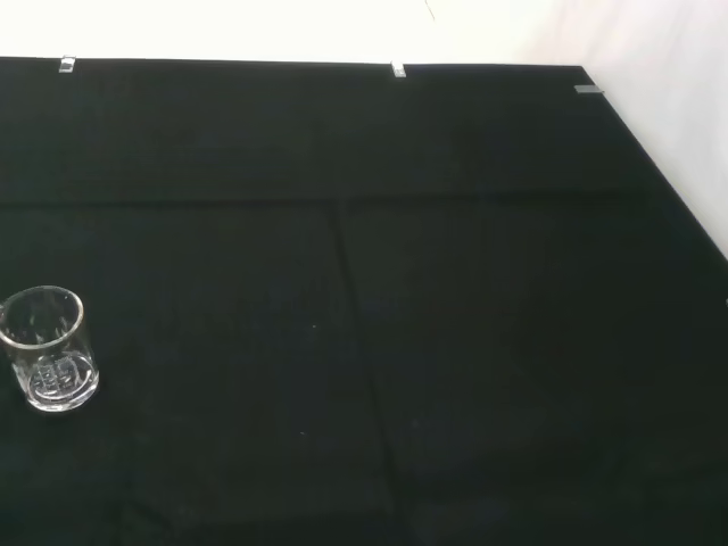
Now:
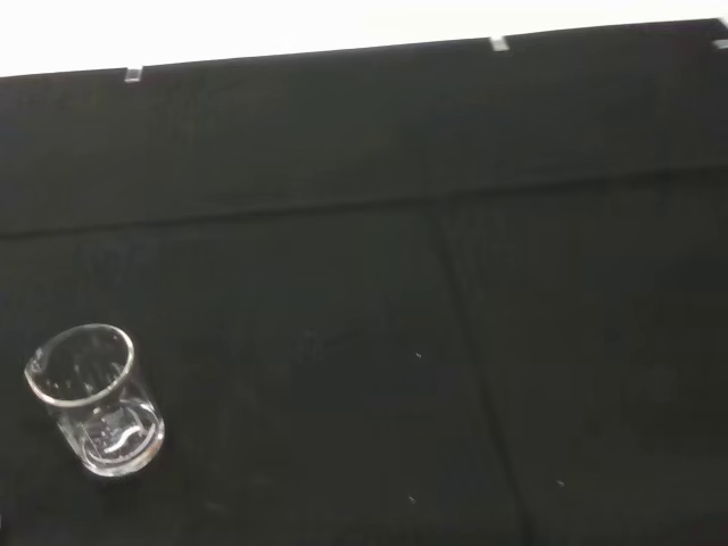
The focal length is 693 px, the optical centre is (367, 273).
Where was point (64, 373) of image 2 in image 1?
[21, 324]
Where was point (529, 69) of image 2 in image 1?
[422, 97]
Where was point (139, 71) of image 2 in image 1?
[72, 63]
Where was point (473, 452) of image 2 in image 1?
[350, 403]
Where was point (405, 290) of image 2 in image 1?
[306, 276]
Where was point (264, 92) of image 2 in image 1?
[190, 94]
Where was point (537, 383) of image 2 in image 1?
[404, 354]
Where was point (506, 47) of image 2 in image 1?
[404, 74]
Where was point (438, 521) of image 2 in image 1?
[319, 452]
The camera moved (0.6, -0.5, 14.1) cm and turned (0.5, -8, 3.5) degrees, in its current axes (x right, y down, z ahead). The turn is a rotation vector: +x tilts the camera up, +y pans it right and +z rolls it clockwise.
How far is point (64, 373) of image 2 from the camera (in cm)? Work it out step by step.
In image 1: (21, 324)
Lens distortion: small
Without the rotation = (21, 324) rotated by (-0.5, 8, -3.5) degrees = (138, 344)
Shift in x = 138 - 64 = 74 px
Pixels from centre = 138 - 367 = -229 px
Depth = (focal length × move right - pixels from centre × move ahead) / shift = (693 × 0.6 - (-229) × 14.1) / 74 = (415.8 - (-3228.9)) / 74 = 3644.7 / 74 = 49.3 cm
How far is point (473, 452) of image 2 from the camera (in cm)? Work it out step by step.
In image 1: (350, 403)
Lens distortion: small
Without the rotation = (350, 403) rotated by (-0.5, 8, -3.5) degrees = (455, 408)
Shift in y = 408 - 452 = -44 px
Pixels from centre = 408 - 273 = 135 px
Depth = (focal length × move down - pixels from centre × move ahead) / shift = (693 × (-0.5) - 135 × 14.1) / (-44) = (-346.5 - 1903.5) / (-44) = -2250 / (-44) = 51.1 cm
